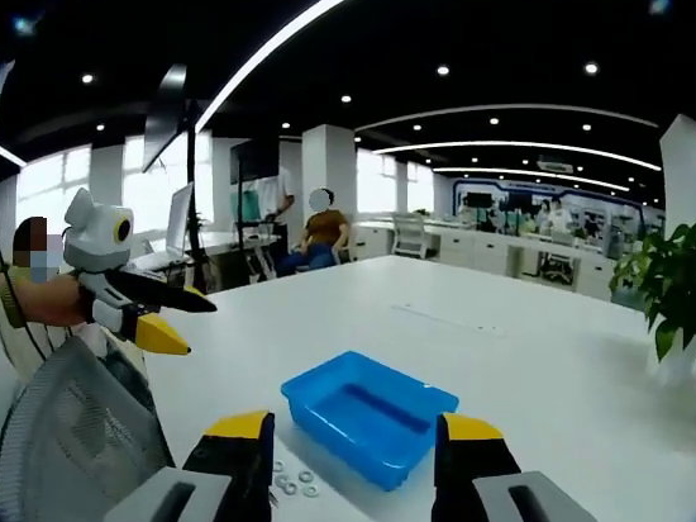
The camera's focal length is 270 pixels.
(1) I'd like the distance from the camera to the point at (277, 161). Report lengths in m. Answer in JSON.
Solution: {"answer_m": 1.928}
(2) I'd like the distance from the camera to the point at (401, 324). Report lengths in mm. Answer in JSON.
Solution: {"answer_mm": 559}
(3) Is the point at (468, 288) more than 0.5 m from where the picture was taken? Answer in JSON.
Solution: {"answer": true}
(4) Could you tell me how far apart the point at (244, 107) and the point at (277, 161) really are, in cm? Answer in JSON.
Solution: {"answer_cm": 228.6}
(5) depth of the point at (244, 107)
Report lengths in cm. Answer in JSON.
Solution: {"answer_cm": 330.0}
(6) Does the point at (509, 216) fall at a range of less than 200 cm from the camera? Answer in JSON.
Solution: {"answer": false}
